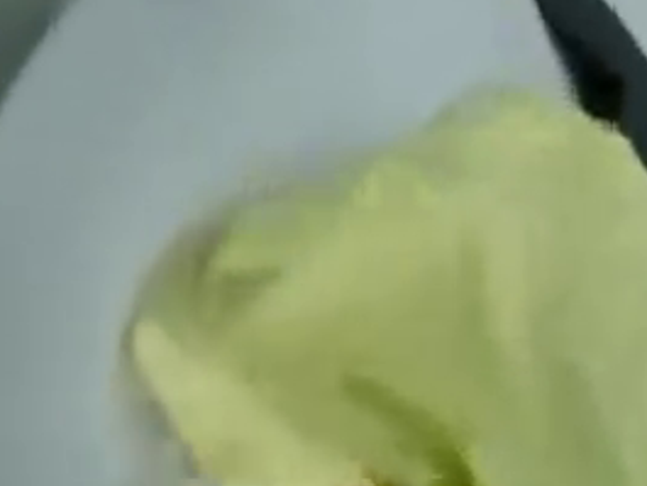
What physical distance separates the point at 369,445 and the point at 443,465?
0.027 metres

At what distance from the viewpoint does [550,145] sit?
0.251m

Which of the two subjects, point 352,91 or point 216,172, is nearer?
point 216,172

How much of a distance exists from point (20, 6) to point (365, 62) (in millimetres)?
187

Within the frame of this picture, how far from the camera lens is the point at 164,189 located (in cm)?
18.6

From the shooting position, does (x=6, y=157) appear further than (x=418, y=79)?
No

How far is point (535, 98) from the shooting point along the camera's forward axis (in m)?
0.271

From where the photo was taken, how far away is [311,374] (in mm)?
166

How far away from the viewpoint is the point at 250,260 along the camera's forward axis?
0.592ft

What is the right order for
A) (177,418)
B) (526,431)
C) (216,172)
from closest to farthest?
1. (177,418)
2. (526,431)
3. (216,172)

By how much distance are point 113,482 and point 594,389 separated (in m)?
0.185

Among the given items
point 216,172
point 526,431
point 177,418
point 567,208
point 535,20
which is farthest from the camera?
point 535,20

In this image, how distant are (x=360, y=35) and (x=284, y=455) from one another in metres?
0.208

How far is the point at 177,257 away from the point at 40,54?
125 millimetres

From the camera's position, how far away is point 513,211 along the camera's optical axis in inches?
8.71

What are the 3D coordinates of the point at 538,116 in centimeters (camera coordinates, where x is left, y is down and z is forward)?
(-11.8, -7.2, 26.1)

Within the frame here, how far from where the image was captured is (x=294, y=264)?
0.602ft

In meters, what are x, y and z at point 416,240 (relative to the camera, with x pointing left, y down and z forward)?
(-0.037, -0.001, 0.201)

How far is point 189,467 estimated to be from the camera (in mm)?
143

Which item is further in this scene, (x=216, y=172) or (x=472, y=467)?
(x=216, y=172)

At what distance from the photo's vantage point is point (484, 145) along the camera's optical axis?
0.778ft

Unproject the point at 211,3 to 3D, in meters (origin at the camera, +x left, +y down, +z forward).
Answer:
(0.061, -0.122, 0.241)

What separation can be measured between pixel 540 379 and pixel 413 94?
0.148 m
